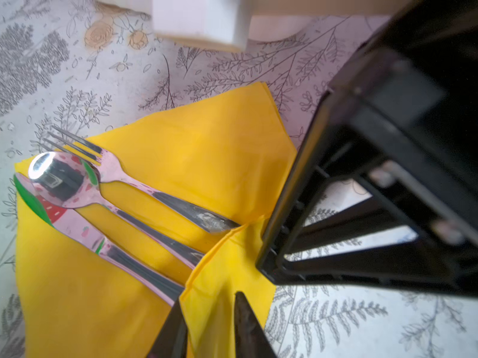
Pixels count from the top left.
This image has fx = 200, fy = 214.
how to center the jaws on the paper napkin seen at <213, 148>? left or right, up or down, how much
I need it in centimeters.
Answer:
0.2 cm right and 4.6 cm up
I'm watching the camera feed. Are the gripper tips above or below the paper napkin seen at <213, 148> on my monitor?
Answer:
below
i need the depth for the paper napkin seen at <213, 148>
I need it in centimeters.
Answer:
14.7 cm
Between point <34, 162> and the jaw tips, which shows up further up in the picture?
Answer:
point <34, 162>
